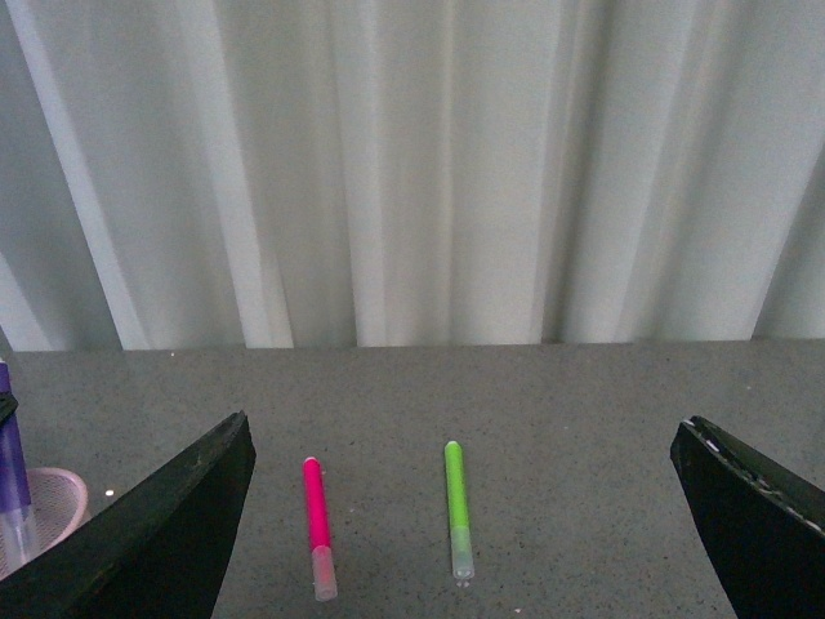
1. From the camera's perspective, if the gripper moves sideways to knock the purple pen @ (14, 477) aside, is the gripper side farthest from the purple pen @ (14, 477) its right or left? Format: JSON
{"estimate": "right"}
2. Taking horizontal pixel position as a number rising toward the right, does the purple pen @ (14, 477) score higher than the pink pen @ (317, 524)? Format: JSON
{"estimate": "no"}
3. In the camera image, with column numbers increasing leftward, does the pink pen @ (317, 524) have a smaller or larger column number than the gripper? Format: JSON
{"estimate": "larger"}
